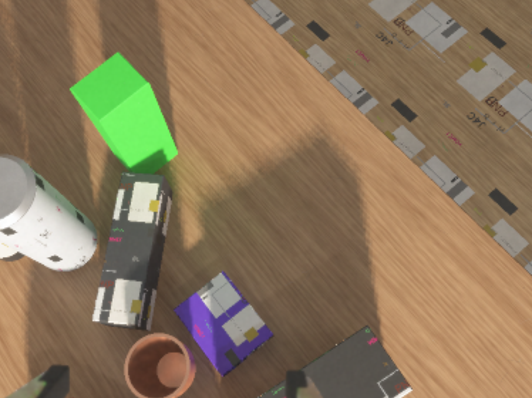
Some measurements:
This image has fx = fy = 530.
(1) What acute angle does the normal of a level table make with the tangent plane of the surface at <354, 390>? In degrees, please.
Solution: 90°
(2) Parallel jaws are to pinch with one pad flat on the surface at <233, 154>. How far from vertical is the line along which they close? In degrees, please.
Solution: 0°
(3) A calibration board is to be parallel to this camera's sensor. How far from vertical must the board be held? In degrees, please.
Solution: 70°
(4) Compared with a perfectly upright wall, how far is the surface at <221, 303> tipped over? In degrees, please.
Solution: 90°
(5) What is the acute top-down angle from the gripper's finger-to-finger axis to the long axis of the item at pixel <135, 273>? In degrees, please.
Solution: 85°
